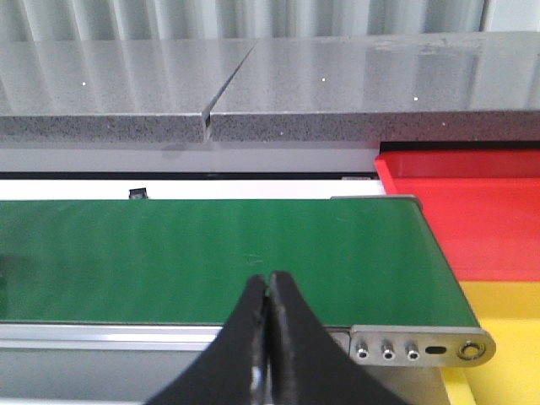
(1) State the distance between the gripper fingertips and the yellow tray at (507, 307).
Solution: 0.287 metres
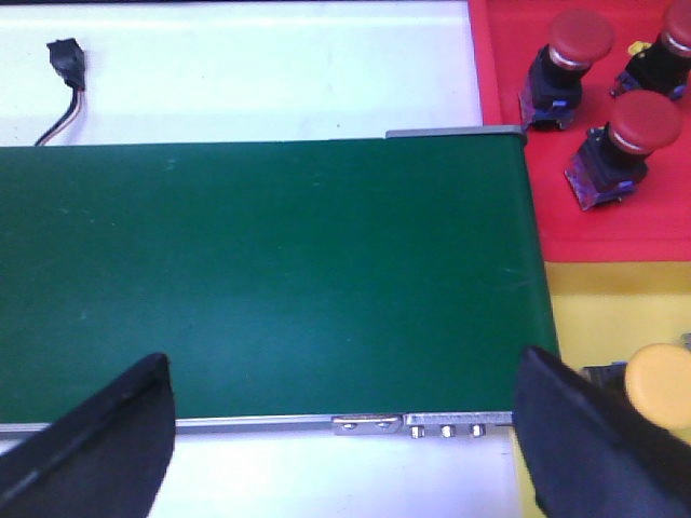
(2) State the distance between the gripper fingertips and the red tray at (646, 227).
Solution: 0.305 metres
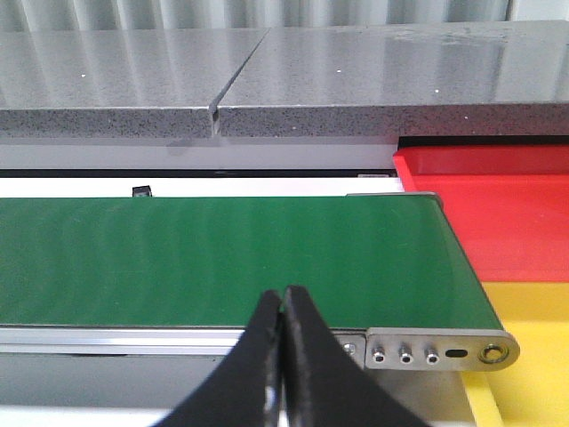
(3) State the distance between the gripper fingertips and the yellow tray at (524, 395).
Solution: 0.237 metres
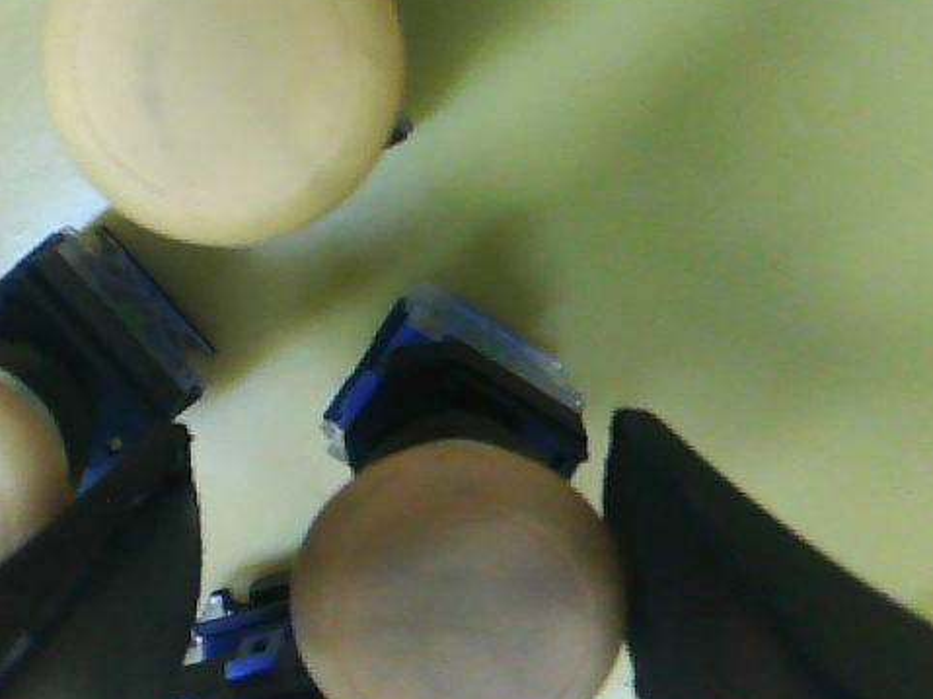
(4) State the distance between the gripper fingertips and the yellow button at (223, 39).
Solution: 0.058 metres
